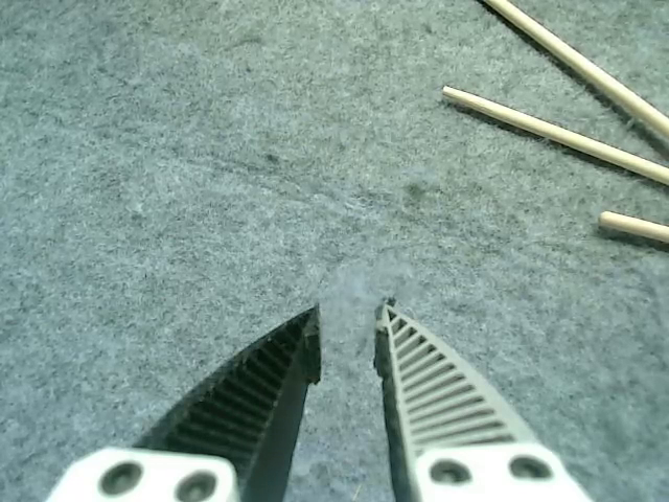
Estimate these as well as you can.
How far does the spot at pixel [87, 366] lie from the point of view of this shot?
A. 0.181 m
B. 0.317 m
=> A
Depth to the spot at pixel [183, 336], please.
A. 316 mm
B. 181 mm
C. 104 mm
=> B
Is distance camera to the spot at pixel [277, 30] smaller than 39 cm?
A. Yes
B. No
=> A
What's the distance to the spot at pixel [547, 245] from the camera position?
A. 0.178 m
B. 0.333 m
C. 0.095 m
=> A
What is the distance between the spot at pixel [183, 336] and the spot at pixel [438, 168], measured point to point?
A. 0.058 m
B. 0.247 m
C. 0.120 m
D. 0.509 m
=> C
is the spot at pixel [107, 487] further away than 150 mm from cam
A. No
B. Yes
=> A
